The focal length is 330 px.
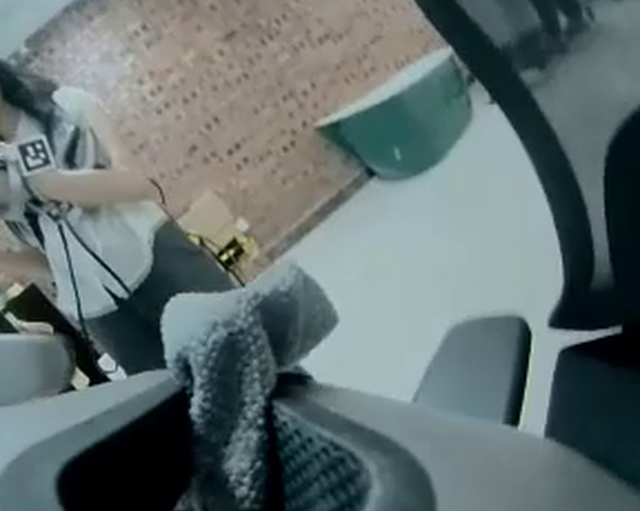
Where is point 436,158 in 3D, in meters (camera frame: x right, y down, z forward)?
(0.868, -0.676, 2.428)

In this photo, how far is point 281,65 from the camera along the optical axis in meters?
2.307

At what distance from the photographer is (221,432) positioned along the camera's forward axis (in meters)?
0.089

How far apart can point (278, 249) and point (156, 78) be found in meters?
1.574

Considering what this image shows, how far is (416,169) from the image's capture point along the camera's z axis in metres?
2.470

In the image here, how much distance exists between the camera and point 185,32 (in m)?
1.949

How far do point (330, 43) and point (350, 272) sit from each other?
1.844 metres

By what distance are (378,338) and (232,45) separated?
217.4cm

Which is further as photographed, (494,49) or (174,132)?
(174,132)

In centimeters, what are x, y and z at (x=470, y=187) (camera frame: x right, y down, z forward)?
(91.7, -38.5, 202.8)

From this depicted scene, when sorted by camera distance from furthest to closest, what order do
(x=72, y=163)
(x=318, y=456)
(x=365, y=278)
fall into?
(x=365, y=278) > (x=72, y=163) > (x=318, y=456)

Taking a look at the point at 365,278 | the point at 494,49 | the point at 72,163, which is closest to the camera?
the point at 494,49

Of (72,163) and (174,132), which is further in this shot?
(174,132)

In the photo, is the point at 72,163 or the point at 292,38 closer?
the point at 72,163

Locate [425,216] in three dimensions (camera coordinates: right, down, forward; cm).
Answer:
(63.2, -22.1, 204.2)

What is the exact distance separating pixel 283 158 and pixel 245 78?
26.40 inches

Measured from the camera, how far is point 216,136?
87.32 inches

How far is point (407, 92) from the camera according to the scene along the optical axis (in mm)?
2149

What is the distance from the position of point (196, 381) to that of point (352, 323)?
1.622 meters

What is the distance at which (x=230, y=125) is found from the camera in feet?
7.351

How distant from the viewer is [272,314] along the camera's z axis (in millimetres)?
102

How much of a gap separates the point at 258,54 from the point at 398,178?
4.654 feet

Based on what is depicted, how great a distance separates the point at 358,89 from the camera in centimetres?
262.9
